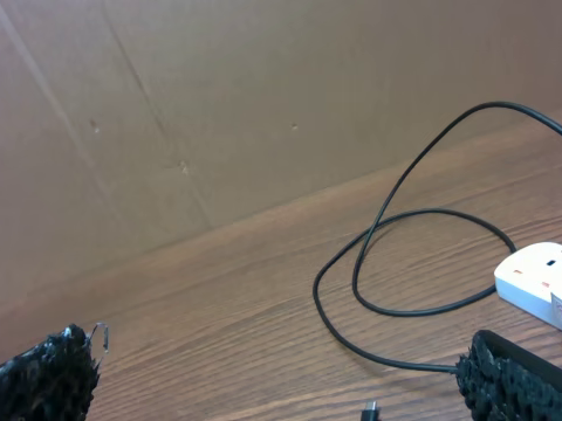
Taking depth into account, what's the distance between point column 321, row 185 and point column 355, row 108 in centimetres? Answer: ~13.5 centimeters
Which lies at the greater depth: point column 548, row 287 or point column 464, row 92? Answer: Point column 464, row 92, by depth.
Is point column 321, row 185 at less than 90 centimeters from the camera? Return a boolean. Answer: true
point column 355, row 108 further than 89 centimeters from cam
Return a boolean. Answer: false
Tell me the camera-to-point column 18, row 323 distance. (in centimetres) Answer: I'd estimate 62.1 centimeters.
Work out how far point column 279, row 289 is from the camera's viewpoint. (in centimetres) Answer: Approximately 43.7 centimeters.
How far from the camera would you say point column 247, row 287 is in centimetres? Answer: The depth is 46.7 centimeters.
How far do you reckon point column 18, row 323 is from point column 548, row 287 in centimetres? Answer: Close to 72.5 centimeters.
